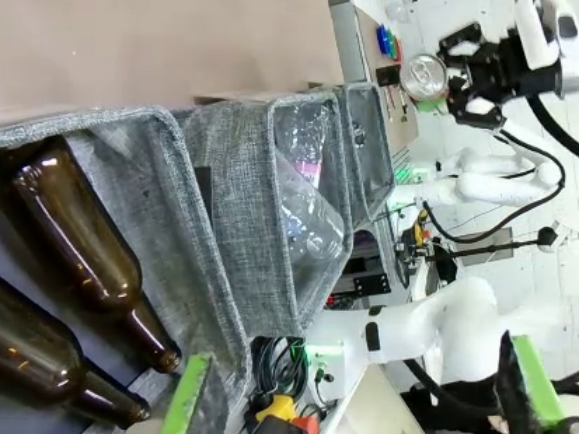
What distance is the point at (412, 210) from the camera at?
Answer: About 215.5 cm
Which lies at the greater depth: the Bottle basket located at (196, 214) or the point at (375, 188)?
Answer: The point at (375, 188)
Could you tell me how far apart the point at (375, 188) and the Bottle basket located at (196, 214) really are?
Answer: About 71.4 cm
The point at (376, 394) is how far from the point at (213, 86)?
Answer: About 89.6 cm
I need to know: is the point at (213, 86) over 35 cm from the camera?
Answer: Yes
